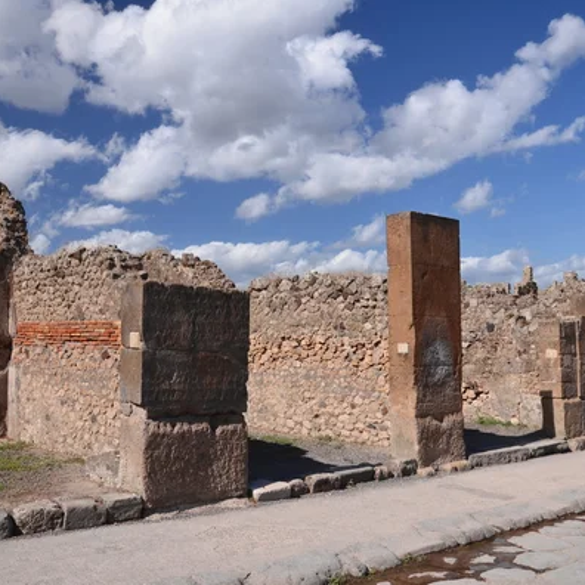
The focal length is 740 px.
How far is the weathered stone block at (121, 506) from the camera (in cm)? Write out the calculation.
Opposite edges: (102, 503), (143, 503)
True size ≈ 35.0 cm
Size in pixels = 143 - 102 = 41 px
Depth = focal length * true size / size in pixels = 740 * 35.0 / 41 = 631.7 cm
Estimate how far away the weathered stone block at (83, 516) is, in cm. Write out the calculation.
Opposite edges: (63, 514), (106, 514)
True size ≈ 35.6 cm
Size in pixels = 106 - 63 = 43 px
Depth = focal length * true size / size in pixels = 740 * 35.6 / 43 = 612.7 cm
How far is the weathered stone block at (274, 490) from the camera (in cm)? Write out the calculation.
Opposite edges: (251, 495), (291, 489)
True size ≈ 39.0 cm
Size in pixels = sqrt((291 - 251)^2 + (495 - 489)^2) = 40 px
Depth = focal length * true size / size in pixels = 740 * 39.0 / 40 = 721.5 cm
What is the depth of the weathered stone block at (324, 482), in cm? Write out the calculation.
Opposite edges: (305, 482), (339, 478)
True size ≈ 35.8 cm
Size in pixels = sqrt((339 - 305)^2 + (482 - 478)^2) = 34 px
Depth = focal length * true size / size in pixels = 740 * 35.8 / 34 = 779.2 cm
